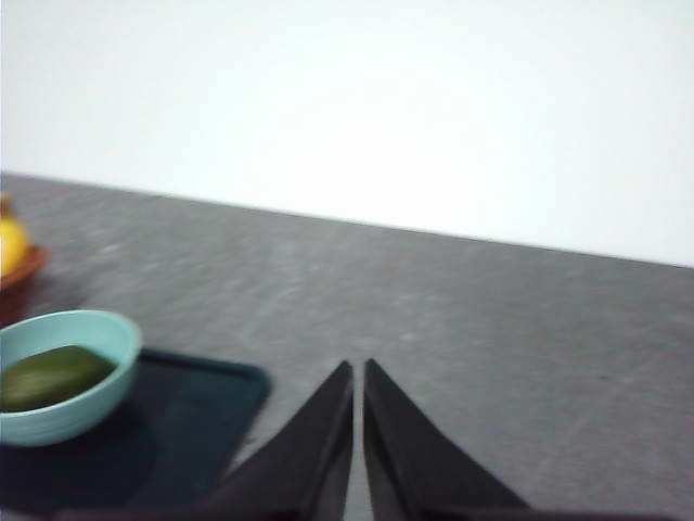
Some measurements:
Operator: Locate a teal bowl with one point.
Robot: 106,401
Operator: Using depth, how far is the tray near 205,418 from the surface at 312,431? (in mm) Leave out the unit.
Robot: 332
Operator: Give the depth of the surface at 617,24 relative to the camera. (in mm) Leave out the unit.
Robot: 572
Operator: Where in the image do you see an avocado, and how far from the camera (in mm)?
Robot: 52,376, 349 millimetres
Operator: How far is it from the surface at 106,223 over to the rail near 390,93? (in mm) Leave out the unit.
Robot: rail not visible
